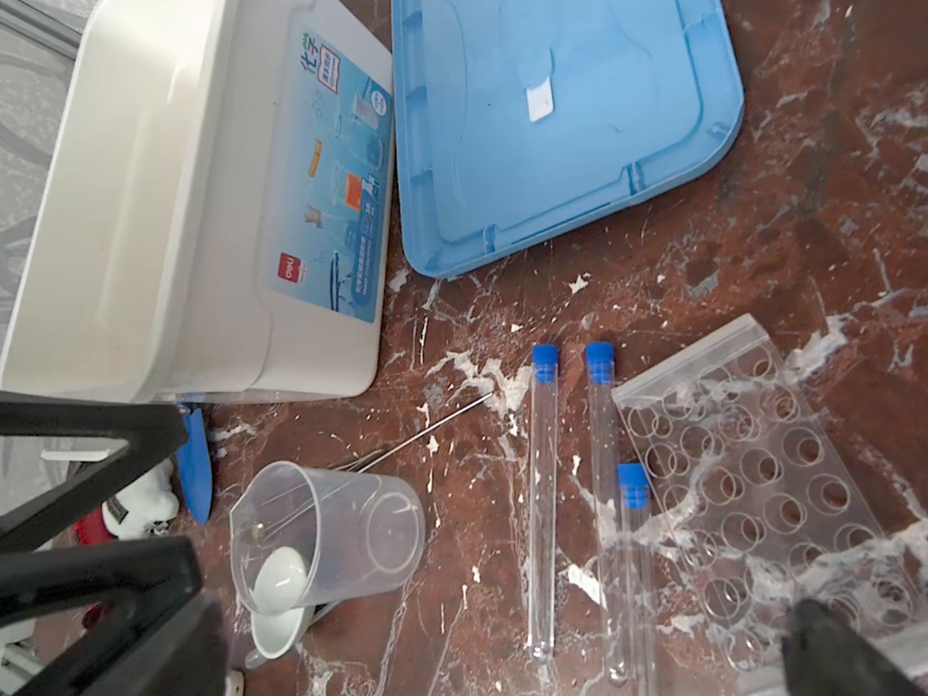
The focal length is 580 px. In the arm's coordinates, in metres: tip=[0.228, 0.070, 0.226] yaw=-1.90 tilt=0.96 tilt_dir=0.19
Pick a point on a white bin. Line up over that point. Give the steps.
White bin: at (230, 238)
Spot straight below the gripper: (769, 542)
Gap right in the image ~ -0.238 m
Gap up in the image ~ 0.153 m
Image right, in the arm's axes = (cos(yaw), sin(yaw)) = (cos(-1.90), sin(-1.90)) = (-0.323, -0.946)
Image up, in the arm's axes = (-sin(yaw), cos(yaw)) = (0.946, -0.323)
Move = gap right * image right + gap up * image up = -0.238 * (-0.323, -0.946) + 0.153 * (0.946, -0.323) = (0.222, 0.176) m
New position = tip + move = (0.228, 0.070) + (0.222, 0.176) = (0.450, 0.246) m
Length of the move = sqrt(0.222**2 + 0.176**2) = 0.283 m
Lined up before the move (within 0.02 m)? 0.283 >= 0.02, so no
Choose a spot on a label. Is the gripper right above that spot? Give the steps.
Label: at (333, 167)
Spot straight below the gripper: (769, 542)
Gap right in the image ~ -0.240 m
Gap up in the image ~ 0.229 m
Image right, in the arm's axes = (cos(yaw), sin(yaw)) = (cos(-1.90), sin(-1.90)) = (-0.323, -0.946)
Image up, in the arm's axes = (-sin(yaw), cos(yaw)) = (0.946, -0.323)
Move = gap right * image right + gap up * image up = -0.240 * (-0.323, -0.946) + 0.229 * (0.946, -0.323) = (0.294, 0.153) m
New position = tip + move = (0.228, 0.070) + (0.294, 0.153) = (0.522, 0.223) m
Length of the move = sqrt(0.294**2 + 0.153**2) = 0.331 m
Lined up (within 0.02 m)? 0.331 >= 0.02, so no
